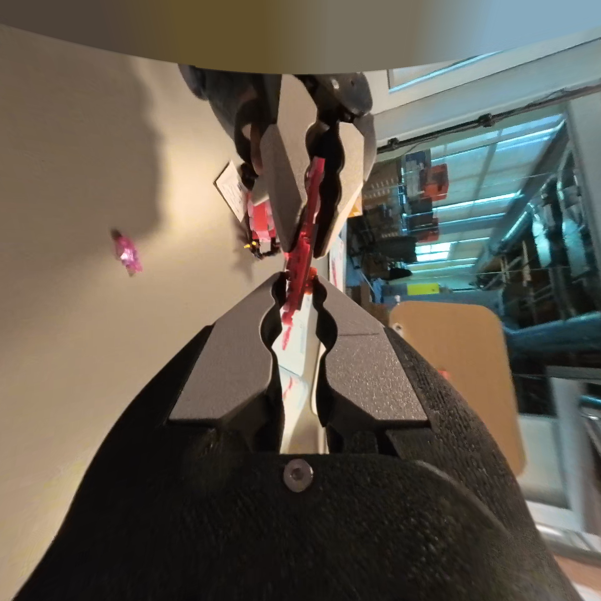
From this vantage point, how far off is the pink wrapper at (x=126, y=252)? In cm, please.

About 18.9 centimeters.

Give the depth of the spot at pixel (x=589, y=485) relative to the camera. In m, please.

2.810 meters, roughly.

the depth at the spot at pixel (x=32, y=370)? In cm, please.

14.4 centimeters from the camera.

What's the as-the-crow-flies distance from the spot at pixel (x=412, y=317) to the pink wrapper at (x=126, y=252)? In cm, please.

Close to 56.0 centimeters.

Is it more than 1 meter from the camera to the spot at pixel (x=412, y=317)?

no

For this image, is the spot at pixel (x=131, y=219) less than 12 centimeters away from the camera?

no

